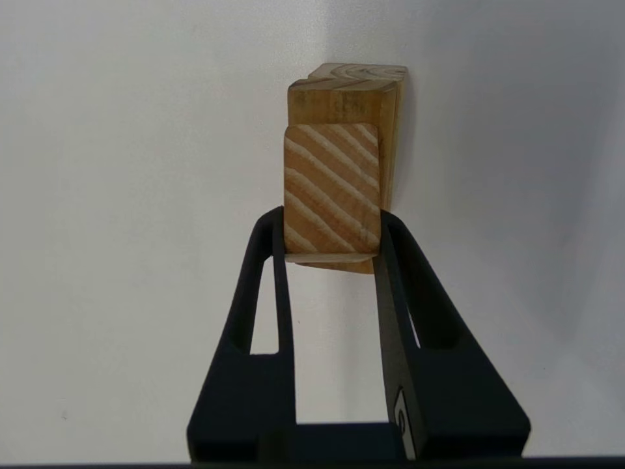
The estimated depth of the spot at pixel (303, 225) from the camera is 0.11 m.
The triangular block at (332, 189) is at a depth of 0.11 m.
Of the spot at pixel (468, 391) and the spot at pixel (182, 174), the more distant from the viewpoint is the spot at pixel (182, 174).
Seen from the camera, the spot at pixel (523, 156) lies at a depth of 0.15 m.
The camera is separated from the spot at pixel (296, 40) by 0.15 m.
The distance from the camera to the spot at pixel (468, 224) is 0.17 m.
